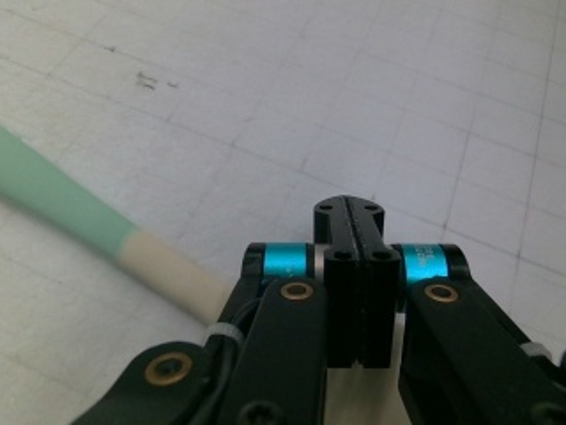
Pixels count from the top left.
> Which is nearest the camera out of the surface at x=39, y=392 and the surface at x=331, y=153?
The nearer one is the surface at x=39, y=392.
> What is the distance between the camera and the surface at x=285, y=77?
About 14.0 cm.
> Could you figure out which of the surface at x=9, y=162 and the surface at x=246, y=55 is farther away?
That would be the surface at x=246, y=55.
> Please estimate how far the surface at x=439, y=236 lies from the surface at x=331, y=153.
roughly 4.3 cm
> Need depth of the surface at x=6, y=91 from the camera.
It's roughly 13.6 cm from the lens.
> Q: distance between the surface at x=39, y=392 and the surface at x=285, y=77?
My estimate is 11.9 cm.
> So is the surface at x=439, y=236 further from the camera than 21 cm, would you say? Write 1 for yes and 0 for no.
0
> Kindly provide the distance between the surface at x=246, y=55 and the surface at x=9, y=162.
I get 8.5 cm.
